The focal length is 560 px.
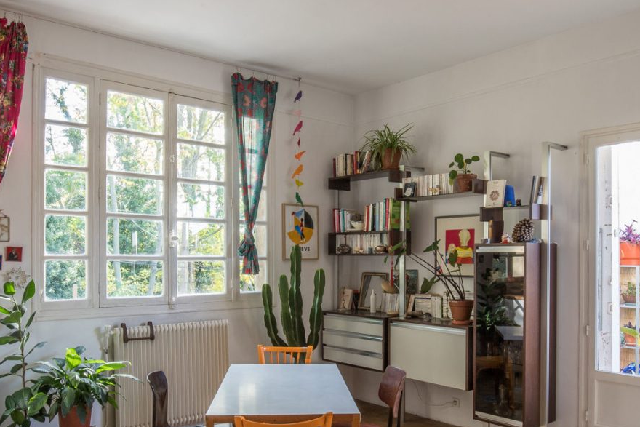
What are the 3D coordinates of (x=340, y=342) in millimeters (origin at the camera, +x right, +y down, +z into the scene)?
(194, 1320, 5600)

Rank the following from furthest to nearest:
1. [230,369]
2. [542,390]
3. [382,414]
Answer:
[382,414] > [542,390] > [230,369]

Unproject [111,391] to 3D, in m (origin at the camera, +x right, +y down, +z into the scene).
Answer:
(-1.59, 1.36, 4.11)

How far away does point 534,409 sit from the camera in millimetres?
4301

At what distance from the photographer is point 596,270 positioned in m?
4.41

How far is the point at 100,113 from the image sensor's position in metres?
4.54

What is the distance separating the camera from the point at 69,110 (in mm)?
4402

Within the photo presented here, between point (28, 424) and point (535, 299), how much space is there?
3775mm

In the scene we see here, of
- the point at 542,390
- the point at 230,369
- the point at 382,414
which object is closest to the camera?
the point at 230,369

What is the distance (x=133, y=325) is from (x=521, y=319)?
308 centimetres

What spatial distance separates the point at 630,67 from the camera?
172 inches

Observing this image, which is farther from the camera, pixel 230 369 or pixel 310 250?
pixel 310 250

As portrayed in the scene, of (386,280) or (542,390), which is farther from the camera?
(386,280)

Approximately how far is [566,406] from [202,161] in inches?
145

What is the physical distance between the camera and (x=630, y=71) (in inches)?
172

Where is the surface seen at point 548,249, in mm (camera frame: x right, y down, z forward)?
(1775, 297, 4483)

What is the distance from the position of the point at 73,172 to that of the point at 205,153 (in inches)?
47.3

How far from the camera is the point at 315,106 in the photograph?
6.09 meters

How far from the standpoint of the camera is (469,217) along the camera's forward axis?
5186 mm

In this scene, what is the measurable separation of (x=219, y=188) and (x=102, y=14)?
170 centimetres

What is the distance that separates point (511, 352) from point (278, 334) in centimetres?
215

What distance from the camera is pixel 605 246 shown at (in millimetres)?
4461

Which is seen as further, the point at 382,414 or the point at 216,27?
the point at 382,414
